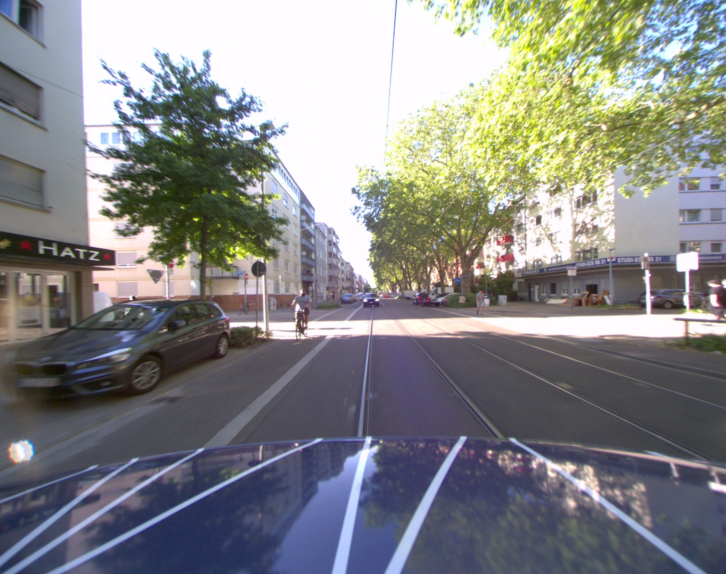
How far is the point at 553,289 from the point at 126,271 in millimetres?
44851

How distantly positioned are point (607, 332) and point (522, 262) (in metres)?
32.5

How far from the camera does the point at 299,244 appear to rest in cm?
4113

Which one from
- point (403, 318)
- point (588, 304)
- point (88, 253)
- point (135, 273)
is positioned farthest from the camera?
point (135, 273)

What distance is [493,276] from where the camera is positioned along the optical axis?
1955 inches

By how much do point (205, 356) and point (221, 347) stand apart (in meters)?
0.81

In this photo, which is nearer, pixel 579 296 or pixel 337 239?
pixel 579 296

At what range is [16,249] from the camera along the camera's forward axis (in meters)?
8.27

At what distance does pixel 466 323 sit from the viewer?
14.6m

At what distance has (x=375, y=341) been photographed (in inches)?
388

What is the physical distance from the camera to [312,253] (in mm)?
49795

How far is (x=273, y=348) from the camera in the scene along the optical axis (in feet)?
31.2

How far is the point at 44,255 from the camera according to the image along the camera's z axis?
29.5ft

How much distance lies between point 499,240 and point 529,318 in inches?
1236

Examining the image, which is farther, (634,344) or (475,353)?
(634,344)

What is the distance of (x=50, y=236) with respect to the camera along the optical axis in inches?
381

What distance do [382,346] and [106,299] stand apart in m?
13.0

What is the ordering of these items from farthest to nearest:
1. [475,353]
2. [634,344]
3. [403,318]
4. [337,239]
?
[337,239] > [403,318] > [634,344] > [475,353]

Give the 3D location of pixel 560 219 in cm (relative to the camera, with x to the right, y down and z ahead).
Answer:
(2258, -763, 3169)

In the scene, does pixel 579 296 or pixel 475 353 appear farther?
pixel 579 296

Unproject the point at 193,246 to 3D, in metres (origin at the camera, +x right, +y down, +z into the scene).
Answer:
(-6.69, -1.60, 11.29)

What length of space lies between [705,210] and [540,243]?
13.9 metres

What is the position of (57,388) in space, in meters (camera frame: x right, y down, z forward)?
(-4.30, 1.43, 4.00)
